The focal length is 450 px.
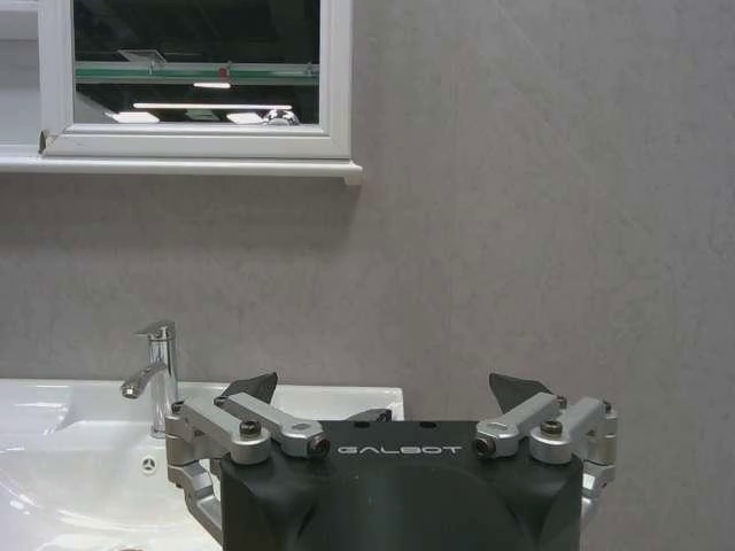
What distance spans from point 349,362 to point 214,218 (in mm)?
353

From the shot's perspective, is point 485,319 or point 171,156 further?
point 485,319

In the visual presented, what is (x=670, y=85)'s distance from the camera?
778 millimetres

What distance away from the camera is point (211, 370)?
81.7 centimetres

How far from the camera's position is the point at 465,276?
0.80 metres

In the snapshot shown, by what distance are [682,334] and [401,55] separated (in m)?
0.71

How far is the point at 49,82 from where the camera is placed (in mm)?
675

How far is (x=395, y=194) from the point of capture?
2.606 feet

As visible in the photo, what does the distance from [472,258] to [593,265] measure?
0.712ft

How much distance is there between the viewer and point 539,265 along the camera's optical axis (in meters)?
0.80

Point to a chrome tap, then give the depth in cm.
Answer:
(156,362), 71.9 cm

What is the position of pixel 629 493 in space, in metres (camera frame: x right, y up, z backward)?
(0.499, -0.400, -0.829)

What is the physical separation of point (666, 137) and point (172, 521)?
103.6cm

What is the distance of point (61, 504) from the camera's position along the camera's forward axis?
2.217 feet

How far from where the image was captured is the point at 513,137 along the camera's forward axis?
30.96 inches

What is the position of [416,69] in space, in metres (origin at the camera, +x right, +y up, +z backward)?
(0.095, 0.365, -0.780)

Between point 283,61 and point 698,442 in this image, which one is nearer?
point 283,61
